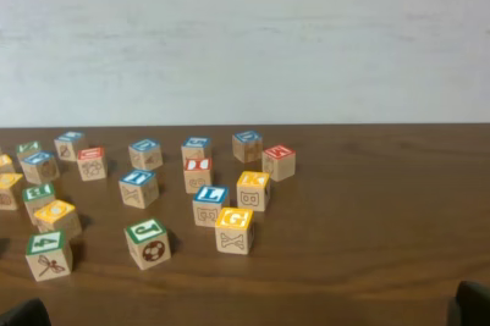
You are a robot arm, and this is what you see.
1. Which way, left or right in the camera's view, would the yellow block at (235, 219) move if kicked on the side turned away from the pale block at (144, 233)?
left
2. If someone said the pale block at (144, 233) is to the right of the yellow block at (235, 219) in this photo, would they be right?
no
